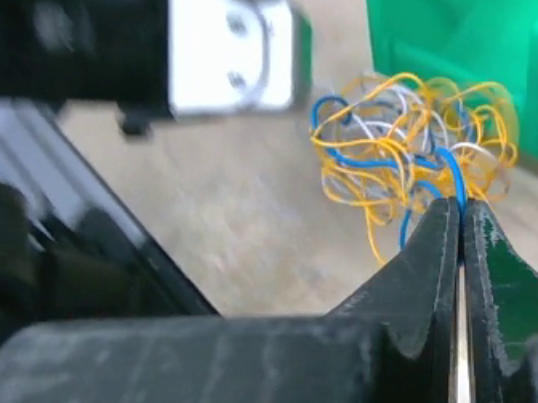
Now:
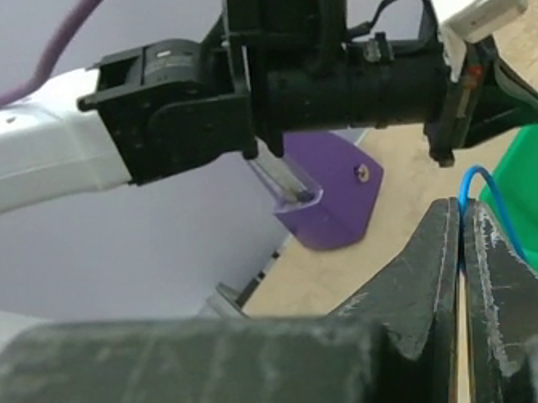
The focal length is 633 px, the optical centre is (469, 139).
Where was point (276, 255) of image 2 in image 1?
hidden
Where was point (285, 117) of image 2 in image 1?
moved
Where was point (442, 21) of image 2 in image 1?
out of view
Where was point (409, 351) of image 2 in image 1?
on the gripper
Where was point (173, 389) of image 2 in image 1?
on the gripper
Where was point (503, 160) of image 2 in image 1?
out of view
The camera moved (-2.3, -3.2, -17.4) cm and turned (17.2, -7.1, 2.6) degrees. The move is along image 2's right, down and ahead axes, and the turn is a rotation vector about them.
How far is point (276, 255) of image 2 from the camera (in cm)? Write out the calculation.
Same point in image 1: hidden, so can't triangulate
Depth by eye: about 83.4 cm
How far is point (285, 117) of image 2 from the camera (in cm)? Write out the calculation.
Same point in image 1: it moved, so can't triangulate
Depth by eye: about 38.0 cm
